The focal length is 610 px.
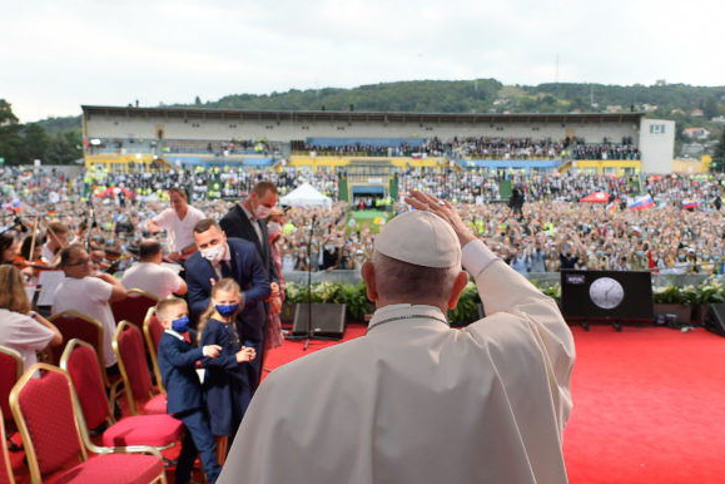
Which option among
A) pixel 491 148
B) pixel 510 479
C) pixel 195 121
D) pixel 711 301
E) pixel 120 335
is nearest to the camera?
pixel 510 479

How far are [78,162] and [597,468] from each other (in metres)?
45.7

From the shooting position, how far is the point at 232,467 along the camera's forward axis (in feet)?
3.89

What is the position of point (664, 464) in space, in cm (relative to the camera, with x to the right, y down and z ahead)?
(228, 168, 439)

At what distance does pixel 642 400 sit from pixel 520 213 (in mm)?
13153

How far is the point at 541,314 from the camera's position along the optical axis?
1.42 meters

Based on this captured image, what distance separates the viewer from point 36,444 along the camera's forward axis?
3137 millimetres

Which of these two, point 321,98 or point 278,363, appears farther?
point 321,98

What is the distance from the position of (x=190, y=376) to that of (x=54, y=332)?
122 centimetres

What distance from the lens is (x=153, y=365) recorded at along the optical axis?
219 inches

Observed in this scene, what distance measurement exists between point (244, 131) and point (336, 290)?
33930mm

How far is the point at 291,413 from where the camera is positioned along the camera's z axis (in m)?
1.11

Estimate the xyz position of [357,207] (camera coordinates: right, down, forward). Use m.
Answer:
(-0.17, -1.47, 26.83)

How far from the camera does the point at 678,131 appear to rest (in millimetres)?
39146

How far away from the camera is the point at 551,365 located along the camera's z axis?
1.35m

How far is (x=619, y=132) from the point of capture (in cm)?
3669

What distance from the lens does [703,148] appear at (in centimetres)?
3710

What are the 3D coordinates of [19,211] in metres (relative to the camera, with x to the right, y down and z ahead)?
(-5.94, -0.51, 10.98)

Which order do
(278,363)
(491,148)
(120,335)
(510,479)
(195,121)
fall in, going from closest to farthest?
(510,479)
(120,335)
(278,363)
(491,148)
(195,121)

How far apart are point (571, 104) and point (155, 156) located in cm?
2517

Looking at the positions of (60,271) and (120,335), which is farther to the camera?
(60,271)

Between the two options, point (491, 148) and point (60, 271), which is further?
point (491, 148)

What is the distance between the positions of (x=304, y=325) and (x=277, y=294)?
378 cm
